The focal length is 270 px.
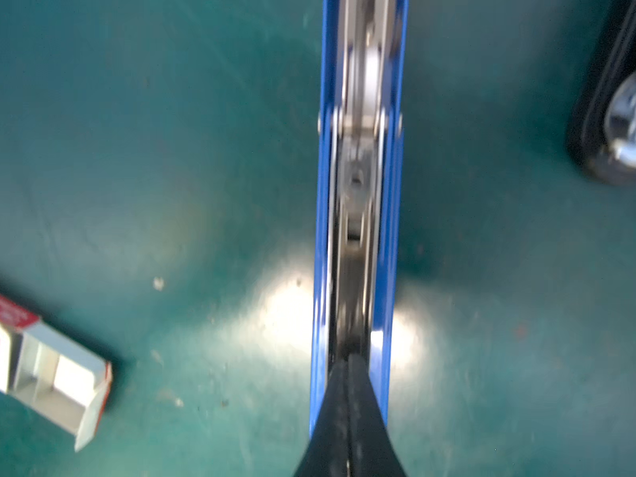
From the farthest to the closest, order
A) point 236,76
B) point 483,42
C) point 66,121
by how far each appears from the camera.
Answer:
point 66,121 → point 236,76 → point 483,42

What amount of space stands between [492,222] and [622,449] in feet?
0.374

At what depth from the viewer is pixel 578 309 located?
0.335 feet

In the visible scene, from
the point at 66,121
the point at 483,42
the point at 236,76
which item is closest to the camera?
the point at 483,42

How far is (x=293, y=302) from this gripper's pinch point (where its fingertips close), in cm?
4.0

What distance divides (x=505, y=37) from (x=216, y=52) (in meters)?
0.111

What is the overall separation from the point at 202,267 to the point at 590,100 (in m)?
0.167

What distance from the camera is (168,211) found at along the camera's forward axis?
13.0 cm

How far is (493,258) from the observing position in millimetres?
104

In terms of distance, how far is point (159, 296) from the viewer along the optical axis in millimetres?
142

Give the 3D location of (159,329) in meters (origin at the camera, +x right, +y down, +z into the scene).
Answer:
(-0.079, 0.042, 0.147)

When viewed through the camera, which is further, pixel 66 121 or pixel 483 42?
pixel 66 121

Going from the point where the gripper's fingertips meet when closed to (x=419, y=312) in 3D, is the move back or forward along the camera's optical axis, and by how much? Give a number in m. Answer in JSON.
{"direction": "forward", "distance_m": 0.019}

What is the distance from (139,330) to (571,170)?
0.206 m

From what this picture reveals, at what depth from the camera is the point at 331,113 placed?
0.288 ft

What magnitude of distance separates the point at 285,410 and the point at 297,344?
1.41 inches

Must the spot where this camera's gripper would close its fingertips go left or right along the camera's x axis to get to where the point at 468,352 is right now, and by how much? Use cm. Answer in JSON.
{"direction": "right", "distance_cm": 5.9}

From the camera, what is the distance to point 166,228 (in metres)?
0.132

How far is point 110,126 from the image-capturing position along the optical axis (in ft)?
0.413

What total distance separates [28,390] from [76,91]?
149 millimetres

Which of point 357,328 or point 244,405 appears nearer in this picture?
point 357,328

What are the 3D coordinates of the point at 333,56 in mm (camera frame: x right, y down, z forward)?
(6, -57, 85)

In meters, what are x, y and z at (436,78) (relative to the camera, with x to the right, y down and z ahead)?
(0.045, -0.056, 0.093)

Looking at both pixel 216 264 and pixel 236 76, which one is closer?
pixel 236 76

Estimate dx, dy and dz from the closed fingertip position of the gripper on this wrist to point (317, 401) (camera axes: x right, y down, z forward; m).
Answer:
(-0.008, 0.011, 0.003)

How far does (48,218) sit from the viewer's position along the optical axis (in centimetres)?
14.5

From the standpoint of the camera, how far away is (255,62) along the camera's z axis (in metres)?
0.106
